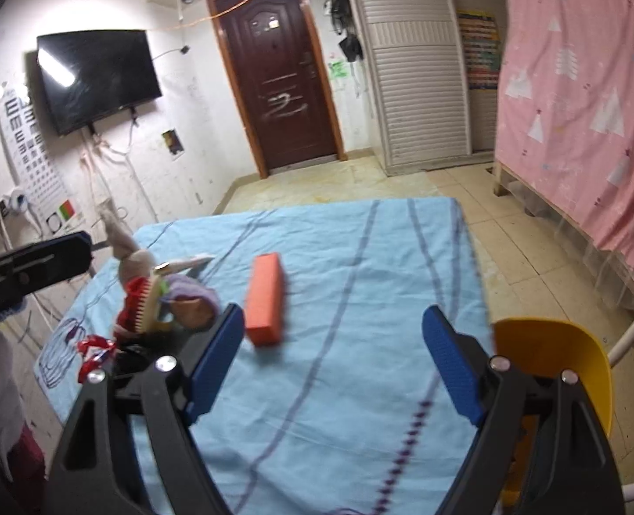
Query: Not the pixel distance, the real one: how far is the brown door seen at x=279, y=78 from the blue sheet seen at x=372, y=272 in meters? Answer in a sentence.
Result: Measured point to point, the brown door seen at x=279, y=78 and the blue sheet seen at x=372, y=272 are 2.527 metres apart.
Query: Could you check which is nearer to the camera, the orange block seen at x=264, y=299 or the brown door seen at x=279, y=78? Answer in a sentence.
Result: The orange block seen at x=264, y=299 and the brown door seen at x=279, y=78 differ in depth, and the closer of them is the orange block.
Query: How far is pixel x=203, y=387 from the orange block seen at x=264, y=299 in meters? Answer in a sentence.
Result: Between pixel x=203, y=387 and the orange block seen at x=264, y=299, the distance is 0.141 metres.
